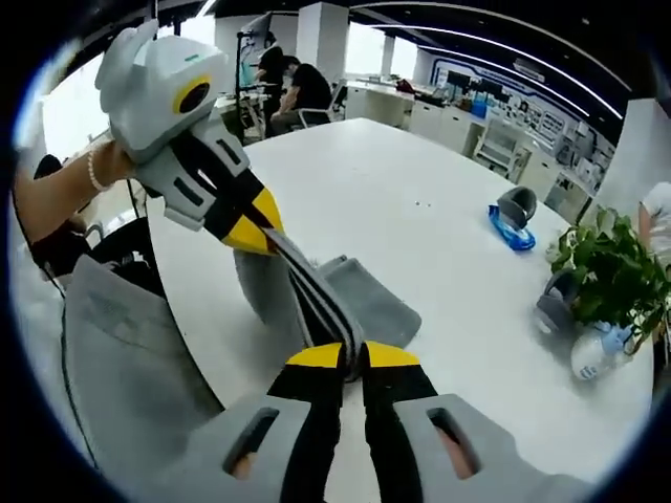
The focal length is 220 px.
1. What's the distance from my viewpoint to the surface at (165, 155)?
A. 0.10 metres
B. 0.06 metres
A
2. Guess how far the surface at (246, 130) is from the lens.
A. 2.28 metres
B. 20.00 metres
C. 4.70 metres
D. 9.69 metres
A
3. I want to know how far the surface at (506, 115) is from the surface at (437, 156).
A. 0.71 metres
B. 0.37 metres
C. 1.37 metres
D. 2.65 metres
D
